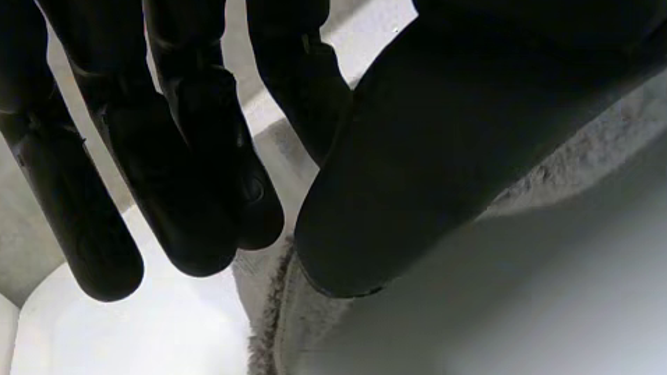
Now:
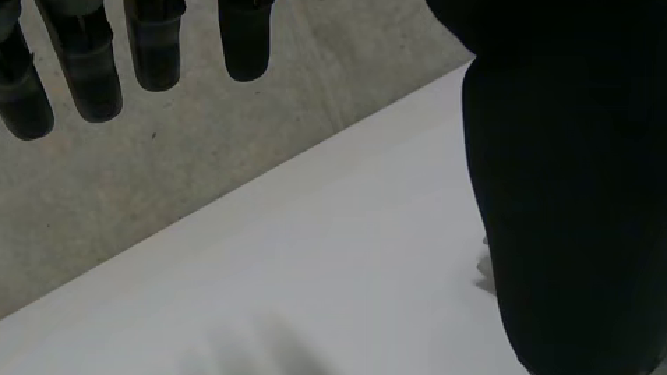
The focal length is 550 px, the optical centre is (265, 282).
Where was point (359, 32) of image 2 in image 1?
out of view
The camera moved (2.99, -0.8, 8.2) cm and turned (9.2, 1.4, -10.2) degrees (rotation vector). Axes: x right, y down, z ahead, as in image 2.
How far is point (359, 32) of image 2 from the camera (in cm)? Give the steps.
Same point in image 1: out of view, so can't triangulate
Estimated depth: about 64.9 cm
